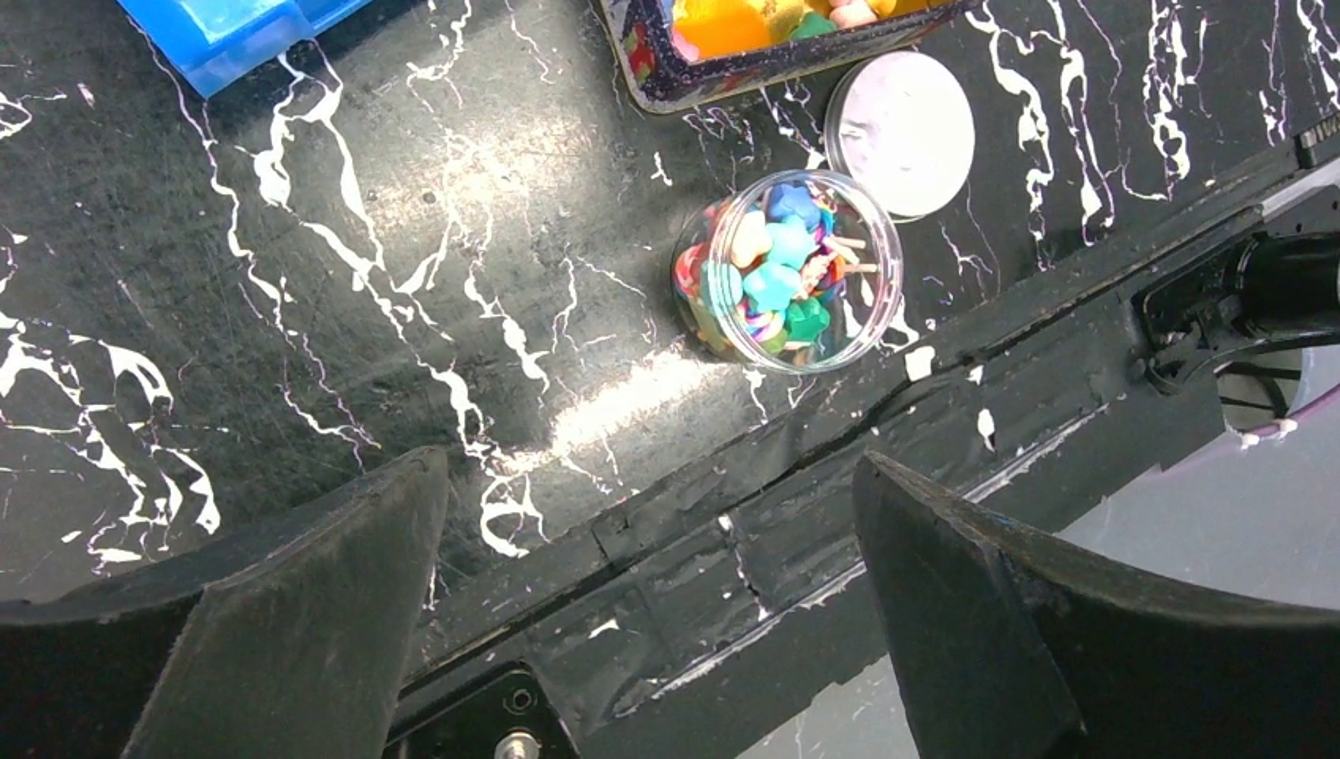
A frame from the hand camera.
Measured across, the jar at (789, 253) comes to 99 mm.
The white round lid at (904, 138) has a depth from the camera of 344 mm.
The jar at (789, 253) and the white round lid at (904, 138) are 117 mm apart.
